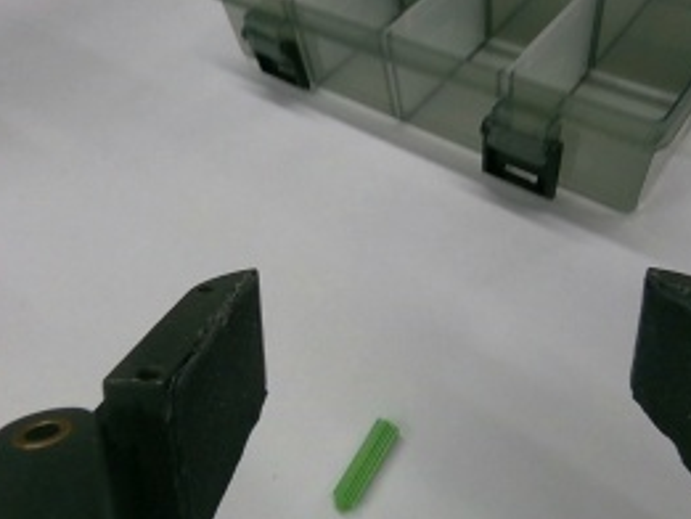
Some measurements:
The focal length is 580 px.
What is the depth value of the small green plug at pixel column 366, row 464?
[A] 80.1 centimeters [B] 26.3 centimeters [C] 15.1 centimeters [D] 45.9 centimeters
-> [C]
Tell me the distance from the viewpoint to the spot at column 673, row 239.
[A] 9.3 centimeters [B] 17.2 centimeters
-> [B]
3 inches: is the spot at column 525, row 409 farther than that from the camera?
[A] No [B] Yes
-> [B]
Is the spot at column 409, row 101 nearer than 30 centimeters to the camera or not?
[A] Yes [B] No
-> [A]
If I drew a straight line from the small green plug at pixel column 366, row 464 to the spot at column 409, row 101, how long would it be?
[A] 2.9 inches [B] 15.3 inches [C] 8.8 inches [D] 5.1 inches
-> [D]
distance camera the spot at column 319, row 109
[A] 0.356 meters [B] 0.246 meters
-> [B]
